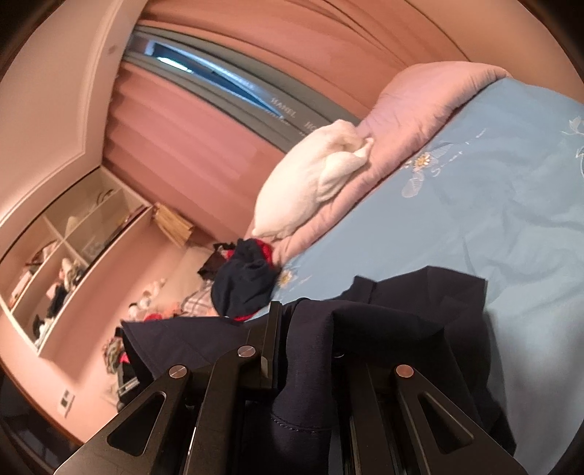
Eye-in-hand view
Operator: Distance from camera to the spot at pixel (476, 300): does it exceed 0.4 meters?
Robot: No.
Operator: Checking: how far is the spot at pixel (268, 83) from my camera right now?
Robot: Roughly 0.945 meters from the viewpoint.
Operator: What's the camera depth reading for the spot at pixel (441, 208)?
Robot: 0.291 meters from the camera.
